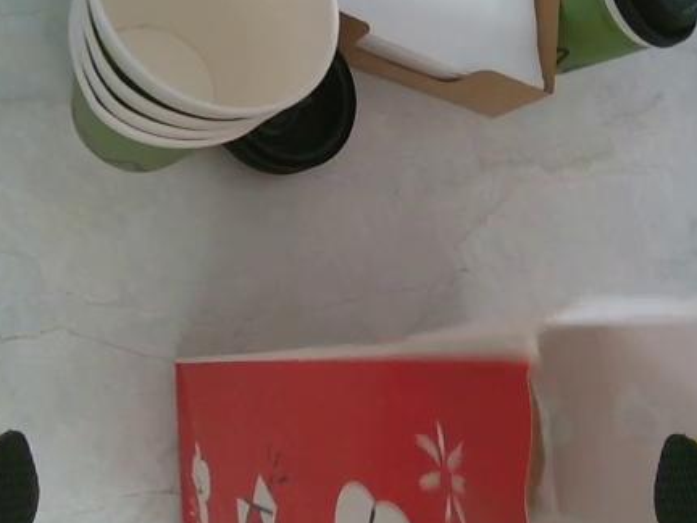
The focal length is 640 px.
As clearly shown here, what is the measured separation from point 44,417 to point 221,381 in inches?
4.11

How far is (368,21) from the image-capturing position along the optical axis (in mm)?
374

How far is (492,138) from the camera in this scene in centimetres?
47.4

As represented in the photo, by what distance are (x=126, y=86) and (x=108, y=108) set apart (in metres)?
0.029

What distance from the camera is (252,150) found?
34.9cm

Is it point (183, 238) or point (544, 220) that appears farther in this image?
point (544, 220)

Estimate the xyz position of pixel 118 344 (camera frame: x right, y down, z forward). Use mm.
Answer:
(-119, 43, 329)

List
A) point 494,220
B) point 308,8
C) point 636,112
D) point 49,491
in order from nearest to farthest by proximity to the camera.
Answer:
point 308,8 < point 49,491 < point 494,220 < point 636,112

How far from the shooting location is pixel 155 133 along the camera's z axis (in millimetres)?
234

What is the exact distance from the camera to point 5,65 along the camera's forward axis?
313 millimetres

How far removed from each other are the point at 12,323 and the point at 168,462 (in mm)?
106

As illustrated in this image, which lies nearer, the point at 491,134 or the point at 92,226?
the point at 92,226

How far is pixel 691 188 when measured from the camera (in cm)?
59.3

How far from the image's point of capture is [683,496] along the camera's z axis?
0.297ft

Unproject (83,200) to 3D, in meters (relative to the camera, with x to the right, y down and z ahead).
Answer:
(-0.138, -0.032, 0.326)

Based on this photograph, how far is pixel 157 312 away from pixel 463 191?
23.1 cm

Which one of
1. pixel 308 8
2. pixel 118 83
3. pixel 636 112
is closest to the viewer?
pixel 118 83

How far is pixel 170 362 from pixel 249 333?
0.155ft

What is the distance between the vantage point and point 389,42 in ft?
1.257

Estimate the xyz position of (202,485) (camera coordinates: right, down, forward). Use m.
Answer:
(-0.068, 0.104, 0.300)

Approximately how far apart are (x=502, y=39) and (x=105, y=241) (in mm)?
290

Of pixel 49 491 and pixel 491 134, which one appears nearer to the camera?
pixel 49 491

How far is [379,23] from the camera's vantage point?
1.244 ft
